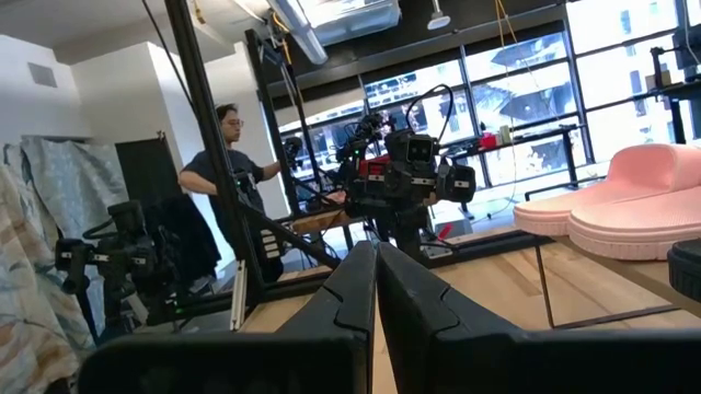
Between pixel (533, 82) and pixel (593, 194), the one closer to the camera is pixel (593, 194).
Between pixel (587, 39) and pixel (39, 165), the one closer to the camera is pixel (39, 165).
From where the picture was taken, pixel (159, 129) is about 9.3 feet away.
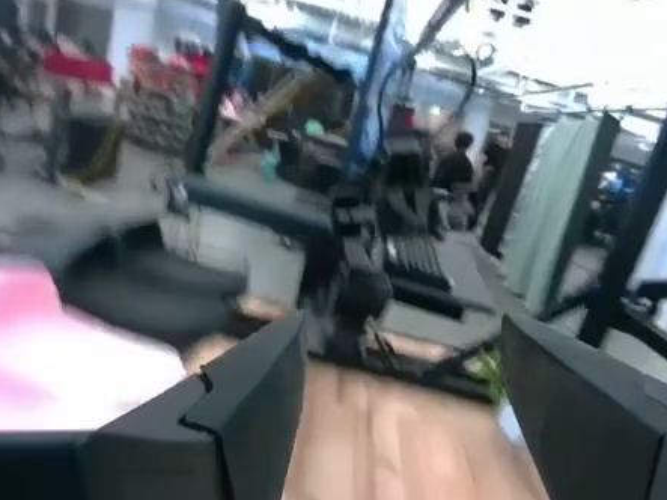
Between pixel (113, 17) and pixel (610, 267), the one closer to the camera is pixel (610, 267).
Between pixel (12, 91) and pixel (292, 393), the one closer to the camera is pixel (292, 393).
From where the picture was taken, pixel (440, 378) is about 2.6 feet away.
